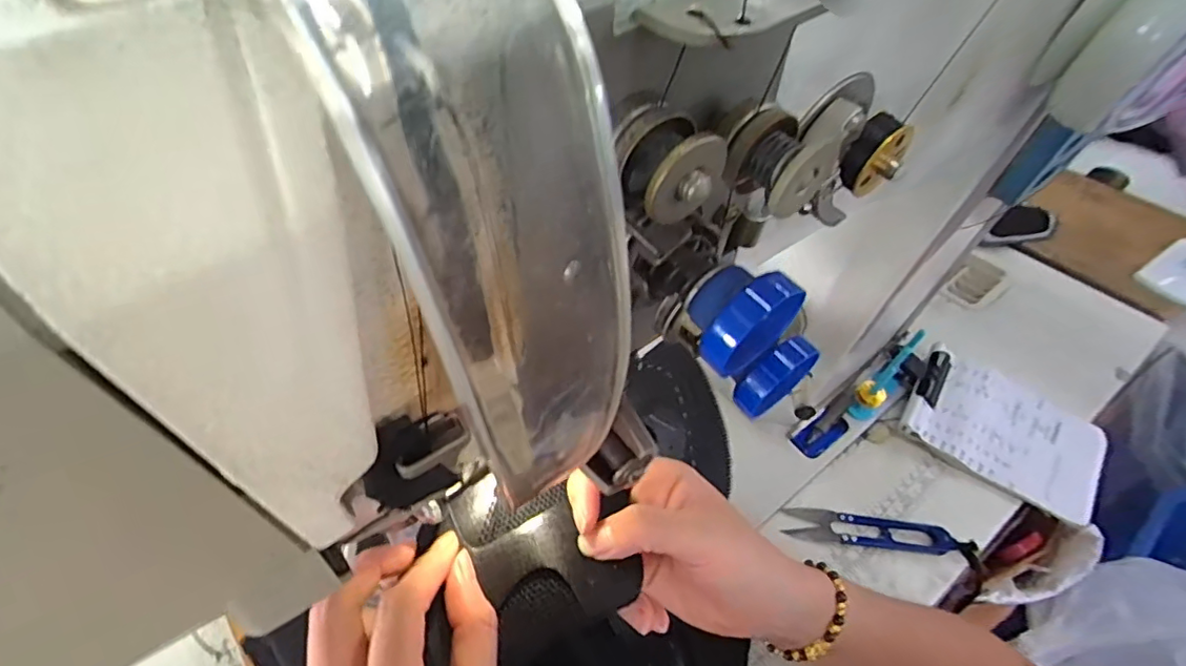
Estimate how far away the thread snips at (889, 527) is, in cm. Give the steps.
Endpoints: (784, 530), (976, 550)
Actual size ≈ 14.7 cm
Size in the image = √((976 - 784)² + (550 - 530)²) = 193 px
Focal length ≈ 600 px
Depth = focal length · actual size / size in the image = 600 · 14.7 / 193 = 45.7 cm
